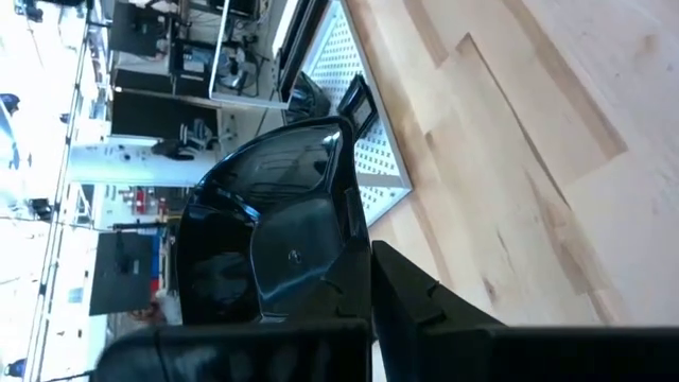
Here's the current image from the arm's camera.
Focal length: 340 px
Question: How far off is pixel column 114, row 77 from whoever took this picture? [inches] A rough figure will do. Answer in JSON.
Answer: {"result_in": 175}

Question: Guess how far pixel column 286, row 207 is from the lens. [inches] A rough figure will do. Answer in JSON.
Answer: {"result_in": 6}

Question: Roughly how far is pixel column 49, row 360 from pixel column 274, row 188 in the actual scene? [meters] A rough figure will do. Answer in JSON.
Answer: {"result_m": 4.83}

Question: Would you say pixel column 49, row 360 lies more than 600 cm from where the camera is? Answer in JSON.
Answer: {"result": false}

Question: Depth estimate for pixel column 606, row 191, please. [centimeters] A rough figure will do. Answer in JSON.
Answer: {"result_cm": 20}

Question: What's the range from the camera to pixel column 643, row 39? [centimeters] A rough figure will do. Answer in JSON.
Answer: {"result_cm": 18}

